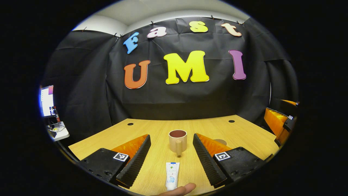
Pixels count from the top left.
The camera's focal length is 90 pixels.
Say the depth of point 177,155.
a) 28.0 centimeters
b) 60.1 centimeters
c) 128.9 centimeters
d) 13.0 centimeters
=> a
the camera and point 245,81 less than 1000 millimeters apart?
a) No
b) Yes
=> b
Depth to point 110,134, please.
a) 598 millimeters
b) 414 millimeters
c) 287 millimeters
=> b
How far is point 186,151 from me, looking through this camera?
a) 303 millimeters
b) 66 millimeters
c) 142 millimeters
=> a
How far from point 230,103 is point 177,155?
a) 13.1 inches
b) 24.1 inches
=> b
